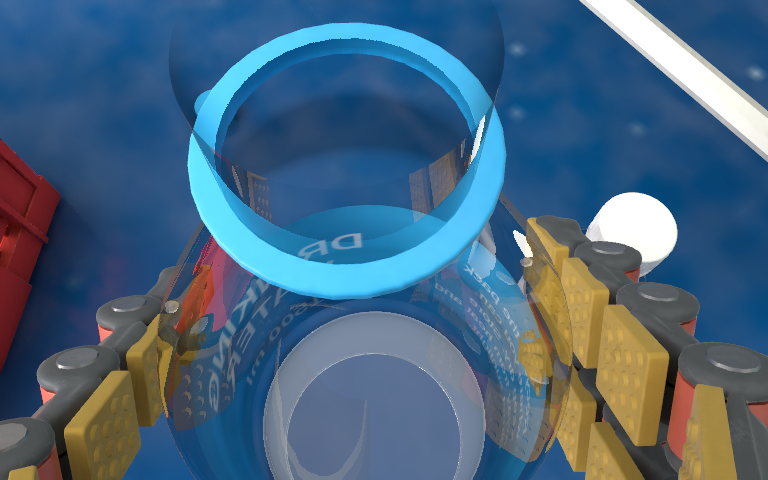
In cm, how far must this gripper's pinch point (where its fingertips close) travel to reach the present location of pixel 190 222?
39.5

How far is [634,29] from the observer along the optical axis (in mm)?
388

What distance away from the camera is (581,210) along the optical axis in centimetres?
53.5

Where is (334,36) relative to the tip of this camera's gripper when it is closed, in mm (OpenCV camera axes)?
(-2, -43, -94)

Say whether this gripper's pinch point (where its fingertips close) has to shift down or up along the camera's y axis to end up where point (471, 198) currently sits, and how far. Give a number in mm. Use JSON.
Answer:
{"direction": "up", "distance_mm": 24}

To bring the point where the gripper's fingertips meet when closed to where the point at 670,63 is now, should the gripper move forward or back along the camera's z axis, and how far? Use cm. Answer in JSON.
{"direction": "forward", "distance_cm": 21.2}

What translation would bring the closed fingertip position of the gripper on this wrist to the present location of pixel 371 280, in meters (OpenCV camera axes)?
(0.003, -0.016, -0.106)

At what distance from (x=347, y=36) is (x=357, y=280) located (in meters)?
0.030

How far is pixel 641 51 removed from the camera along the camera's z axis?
0.394 metres

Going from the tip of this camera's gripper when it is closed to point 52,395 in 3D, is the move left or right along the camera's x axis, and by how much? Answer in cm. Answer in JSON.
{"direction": "left", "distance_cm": 5.9}

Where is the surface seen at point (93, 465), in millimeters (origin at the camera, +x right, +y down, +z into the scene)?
(-50, 39, 109)

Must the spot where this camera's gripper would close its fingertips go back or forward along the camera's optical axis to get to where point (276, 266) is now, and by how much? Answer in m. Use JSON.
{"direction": "back", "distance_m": 0.106}

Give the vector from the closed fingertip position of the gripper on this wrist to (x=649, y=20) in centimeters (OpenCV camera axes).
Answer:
(16.5, -15.3, 21.7)

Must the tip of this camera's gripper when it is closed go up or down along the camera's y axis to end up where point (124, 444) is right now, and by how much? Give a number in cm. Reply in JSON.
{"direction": "down", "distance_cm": 1.9}

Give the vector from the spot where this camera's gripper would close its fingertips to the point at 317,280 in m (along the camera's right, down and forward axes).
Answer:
(-0.002, -0.016, -0.106)

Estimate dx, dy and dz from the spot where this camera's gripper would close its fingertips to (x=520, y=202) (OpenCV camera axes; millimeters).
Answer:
(120, -52, 370)

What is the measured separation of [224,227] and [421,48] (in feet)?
0.100

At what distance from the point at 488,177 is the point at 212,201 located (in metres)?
0.028

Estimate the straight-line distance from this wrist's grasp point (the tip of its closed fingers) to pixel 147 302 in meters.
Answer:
0.055

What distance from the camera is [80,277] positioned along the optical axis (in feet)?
1.669
